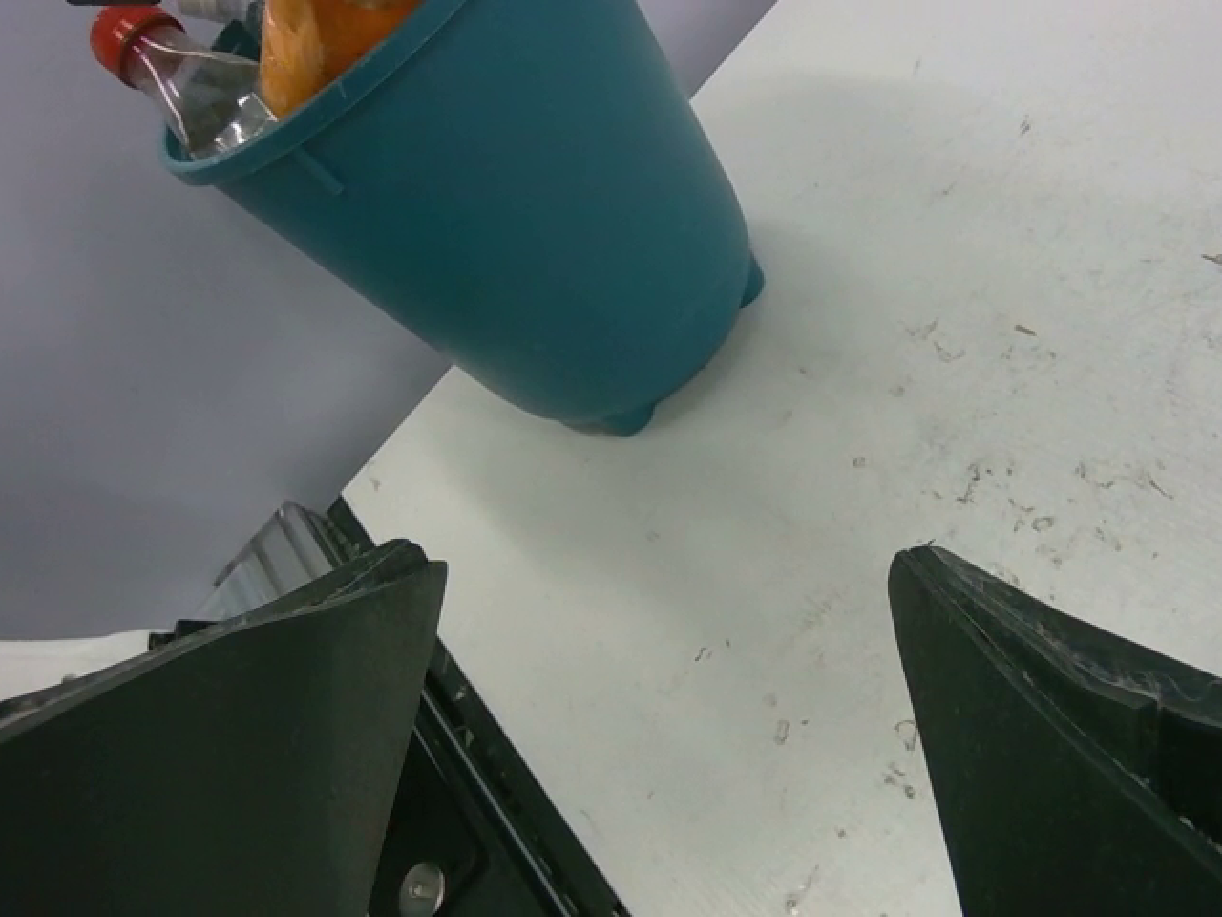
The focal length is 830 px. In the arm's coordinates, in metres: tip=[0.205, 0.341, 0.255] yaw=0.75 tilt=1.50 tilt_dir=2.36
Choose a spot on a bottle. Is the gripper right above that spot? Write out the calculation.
Bottle: pixel (199, 81)
Spot straight below the gripper: (981, 821)
Error right in the image ≈ -0.231 m
Error up in the image ≈ 0.292 m
Image right, in the arm's axes = (cos(yaw), sin(yaw)) = (cos(0.75), sin(0.75)) = (0.732, 0.682)
Image up, in the arm's axes = (-sin(yaw), cos(yaw)) = (-0.682, 0.732)
Move = error right × image right + error up × image up = -0.231 × (0.732, 0.682) + 0.292 × (-0.682, 0.732) = (-0.368, 0.056) m
New position = tip + move = (0.205, 0.341) + (-0.368, 0.056) = (-0.163, 0.397) m
Length of the move = √((-0.368)² + 0.056²) = 0.372 m
Lined up (within 0.02 m)? 0.372 ≥ 0.02, so no
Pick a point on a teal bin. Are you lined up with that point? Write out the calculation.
Teal bin: pixel (491, 176)
Spot straight below the gripper: (981, 821)
Error right in the image ≈ -0.112 m
Error up in the image ≈ 0.233 m
Image right, in the arm's axes = (cos(yaw), sin(yaw)) = (cos(0.75), sin(0.75)) = (0.732, 0.682)
Image up, in the arm's axes = (-sin(yaw), cos(yaw)) = (-0.682, 0.732)
Move = error right × image right + error up × image up = -0.112 × (0.732, 0.682) + 0.233 × (-0.682, 0.732) = (-0.241, 0.094) m
New position = tip + move = (0.205, 0.341) + (-0.241, 0.094) = (-0.036, 0.435) m
Length of the move = √((-0.241)² + 0.094²) = 0.259 m
Lined up (within 0.02 m)? 0.259 ≥ 0.02, so no
